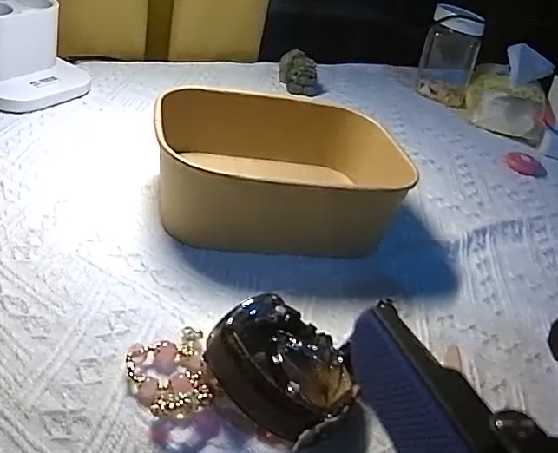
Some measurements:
- the surface at (158, 215) distance from lens: 325 mm
- the surface at (136, 141) depth value: 391 mm
- sensor-to-surface at (153, 34) distance: 546 mm
- the surface at (111, 80) to the surface at (158, 215) straight line: 219 mm
- range delta the surface at (118, 23) minus the surface at (70, 427): 311 mm
- the surface at (482, 316) depth: 326 mm
- the surface at (111, 80) observed depth: 477 mm
- 3D dist the surface at (136, 141) to the surface at (118, 23): 192 mm
